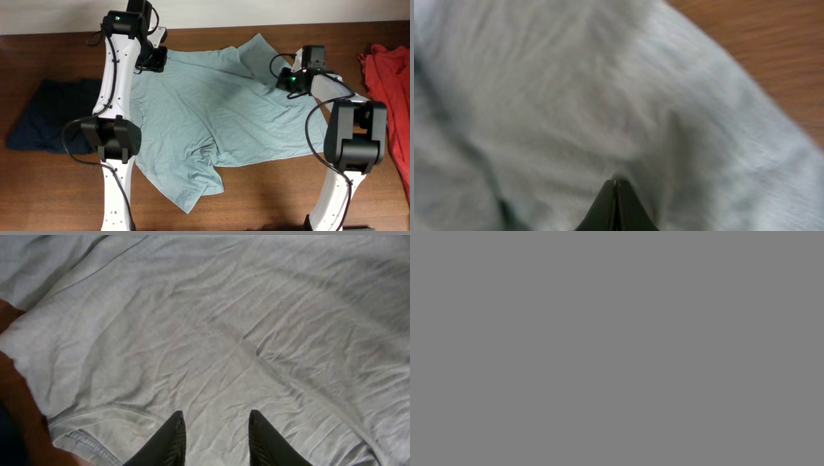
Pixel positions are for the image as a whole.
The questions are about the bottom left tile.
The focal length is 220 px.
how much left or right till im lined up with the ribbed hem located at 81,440 14.5 centimeters left
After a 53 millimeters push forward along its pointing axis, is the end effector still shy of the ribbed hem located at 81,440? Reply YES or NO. YES
